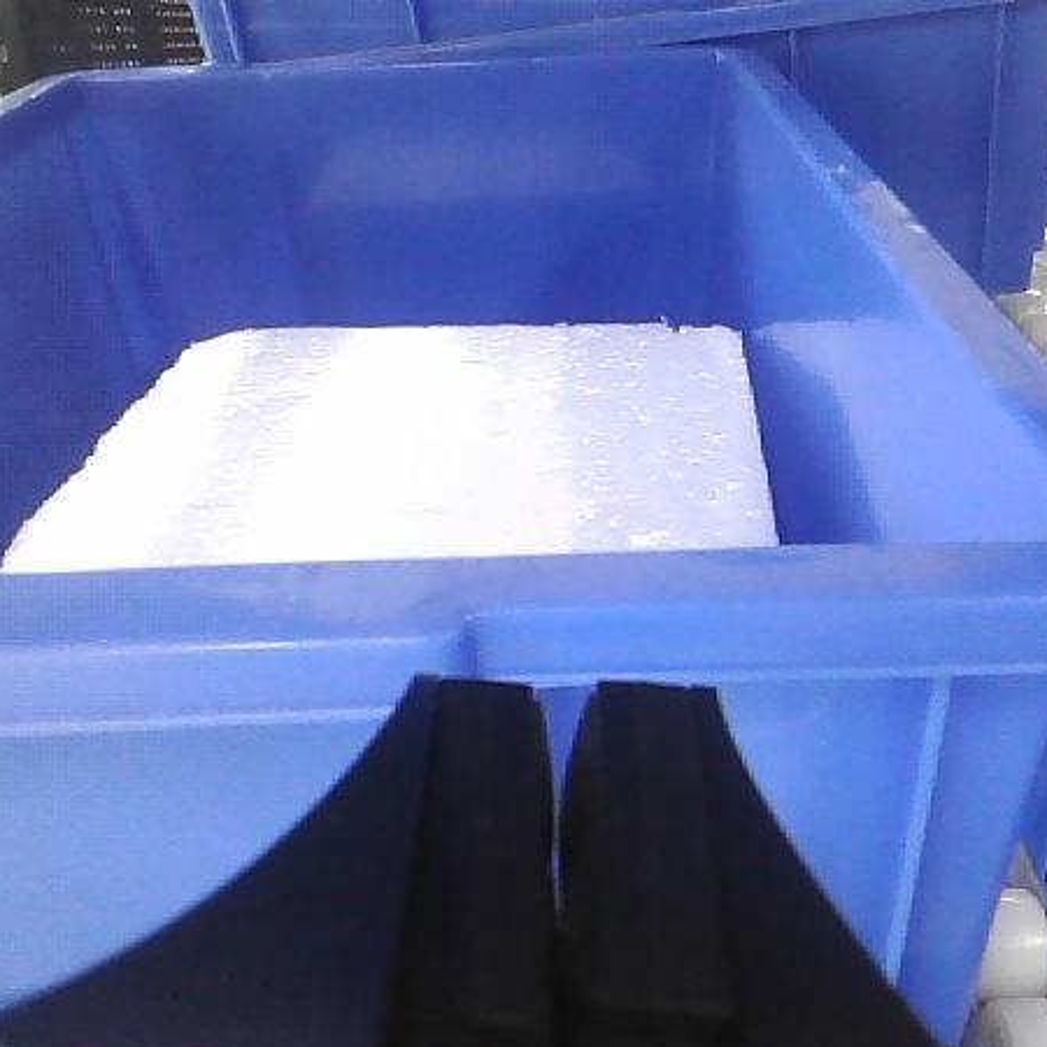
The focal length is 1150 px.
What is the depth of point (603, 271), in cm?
60.2
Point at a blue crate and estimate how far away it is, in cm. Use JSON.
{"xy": [50, 755], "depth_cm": 19.1}
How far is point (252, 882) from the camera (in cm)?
7.9
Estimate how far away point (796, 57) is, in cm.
59.6
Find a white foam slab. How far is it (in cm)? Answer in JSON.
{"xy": [401, 440], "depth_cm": 41.7}
